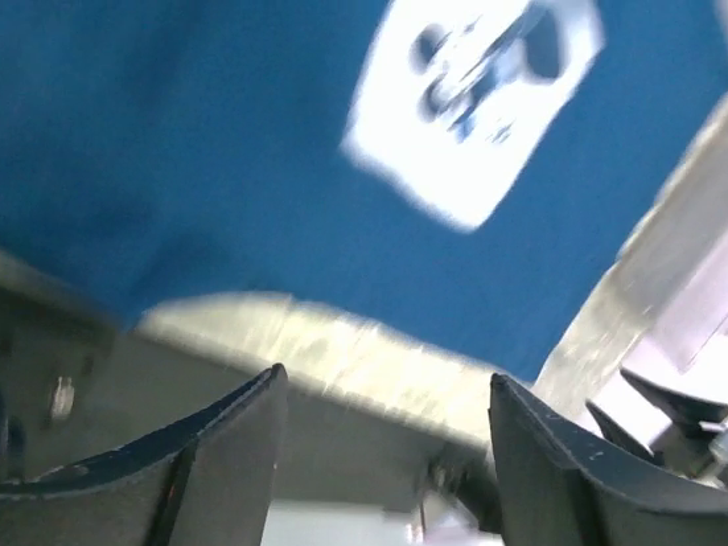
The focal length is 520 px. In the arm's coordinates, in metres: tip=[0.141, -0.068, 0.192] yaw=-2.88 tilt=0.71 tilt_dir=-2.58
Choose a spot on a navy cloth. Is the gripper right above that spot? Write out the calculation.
Navy cloth: at (168, 164)
Where the gripper would land: (177, 179)
Offset right in the image: about -0.002 m
Offset up in the image: about 0.008 m
Image right, in the arm's axes = (cos(yaw), sin(yaw)) = (cos(-2.88), sin(-2.88)) = (-0.966, -0.259)
Image up, in the arm's axes = (-sin(yaw), cos(yaw)) = (0.259, -0.966)
Move = offset right * image right + offset up * image up = -0.002 * (-0.966, -0.259) + 0.008 * (0.259, -0.966) = (0.004, -0.007) m
Goal = tip + move = (0.141, -0.068) + (0.004, -0.007) = (0.145, -0.075) m
Distance to move = sqrt(0.004^2 + (-0.007)^2) = 0.008 m
Lined up (within 0.02 m)? 0.008 < 0.02, so yes
